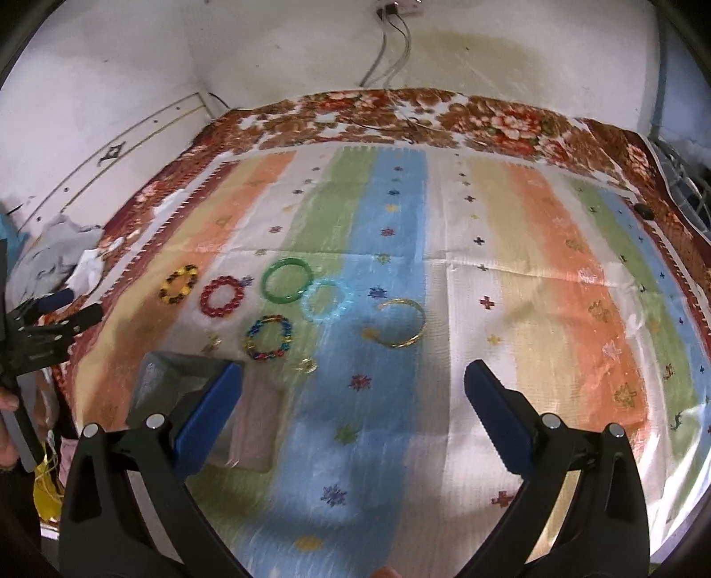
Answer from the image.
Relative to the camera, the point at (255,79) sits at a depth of 36.5 in.
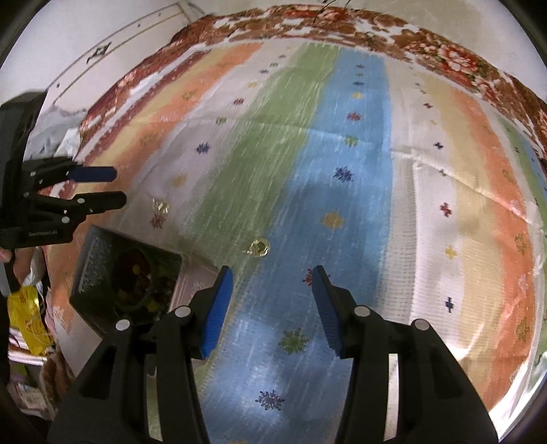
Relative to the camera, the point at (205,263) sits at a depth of 7.9 in.
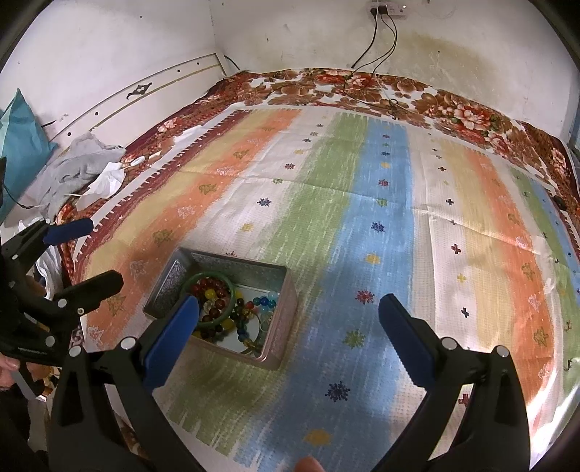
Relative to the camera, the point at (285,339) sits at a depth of 8.5 in.
